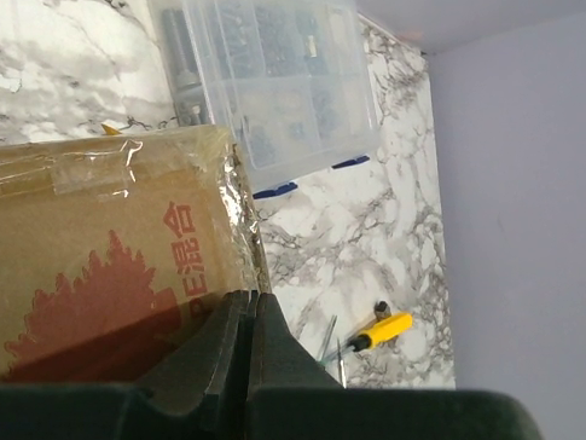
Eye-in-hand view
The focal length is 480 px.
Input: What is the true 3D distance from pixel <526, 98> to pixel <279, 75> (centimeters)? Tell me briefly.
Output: Pixel <279, 75> lies at a distance from pixel <526, 98> of about 47.3 cm.
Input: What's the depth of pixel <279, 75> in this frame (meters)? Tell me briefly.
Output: Along the camera's viewing axis, pixel <279, 75> is 0.321 m out.
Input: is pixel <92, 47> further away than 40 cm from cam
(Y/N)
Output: N
